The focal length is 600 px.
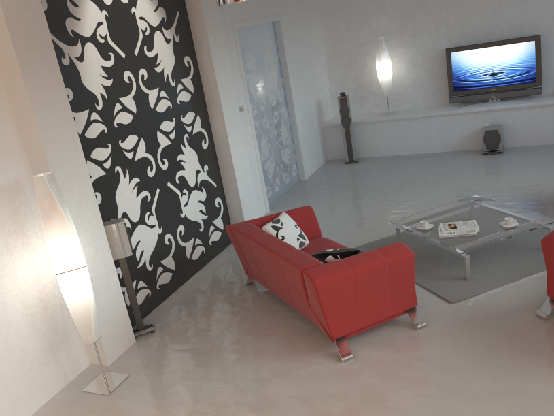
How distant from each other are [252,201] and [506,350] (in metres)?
3.94

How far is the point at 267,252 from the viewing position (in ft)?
16.7

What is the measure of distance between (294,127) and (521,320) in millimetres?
5456

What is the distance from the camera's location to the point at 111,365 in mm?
5096

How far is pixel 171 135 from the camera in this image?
21.0 ft

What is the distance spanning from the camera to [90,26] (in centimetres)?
533

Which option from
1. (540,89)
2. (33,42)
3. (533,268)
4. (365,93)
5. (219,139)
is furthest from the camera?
(365,93)

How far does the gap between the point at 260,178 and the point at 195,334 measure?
3328mm

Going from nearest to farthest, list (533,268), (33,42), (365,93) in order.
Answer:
(33,42) < (533,268) < (365,93)

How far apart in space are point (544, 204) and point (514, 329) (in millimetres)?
2807

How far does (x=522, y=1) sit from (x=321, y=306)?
275 inches

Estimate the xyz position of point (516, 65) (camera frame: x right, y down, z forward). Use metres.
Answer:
(3.64, -2.15, 9.40)

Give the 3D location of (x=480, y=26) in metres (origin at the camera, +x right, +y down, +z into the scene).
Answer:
(3.17, -2.81, 9.63)

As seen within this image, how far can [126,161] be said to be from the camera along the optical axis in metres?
5.71

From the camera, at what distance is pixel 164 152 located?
6.27 meters

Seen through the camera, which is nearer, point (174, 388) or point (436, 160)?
point (174, 388)

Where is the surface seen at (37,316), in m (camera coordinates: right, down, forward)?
(-1.89, 0.86, 4.66)

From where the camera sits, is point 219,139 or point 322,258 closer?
point 322,258

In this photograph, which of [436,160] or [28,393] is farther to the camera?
[436,160]

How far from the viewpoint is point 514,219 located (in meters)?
5.76

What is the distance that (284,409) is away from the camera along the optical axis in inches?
163

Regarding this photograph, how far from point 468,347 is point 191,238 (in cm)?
330

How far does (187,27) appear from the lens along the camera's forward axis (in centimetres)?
676
